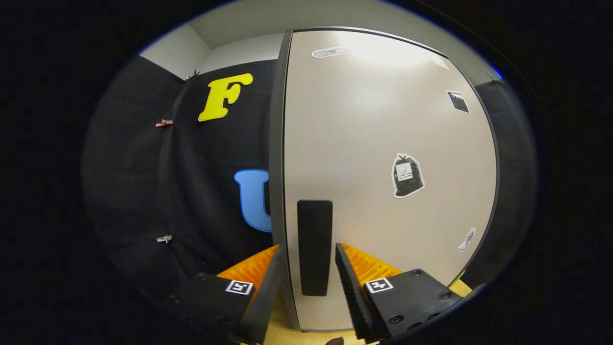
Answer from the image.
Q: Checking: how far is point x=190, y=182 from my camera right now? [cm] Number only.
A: 61.9
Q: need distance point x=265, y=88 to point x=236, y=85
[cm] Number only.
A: 19.1
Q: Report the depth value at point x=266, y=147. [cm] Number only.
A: 68.3
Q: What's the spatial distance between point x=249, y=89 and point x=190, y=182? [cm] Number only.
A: 64.1
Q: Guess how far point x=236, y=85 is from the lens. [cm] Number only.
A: 67.1
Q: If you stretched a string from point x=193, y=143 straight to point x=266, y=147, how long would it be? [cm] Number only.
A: 42.7
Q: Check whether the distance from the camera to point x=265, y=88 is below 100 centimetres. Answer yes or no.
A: yes
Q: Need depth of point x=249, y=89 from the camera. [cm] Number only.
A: 67.6
